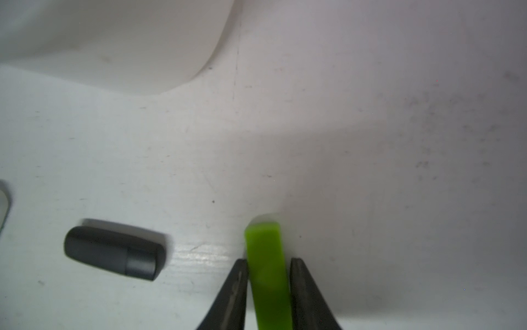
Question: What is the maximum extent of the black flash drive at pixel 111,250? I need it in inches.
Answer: 2.0 inches

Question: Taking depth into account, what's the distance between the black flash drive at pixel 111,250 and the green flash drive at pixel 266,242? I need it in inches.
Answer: 3.1 inches

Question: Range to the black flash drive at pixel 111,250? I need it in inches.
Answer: 3.7 inches

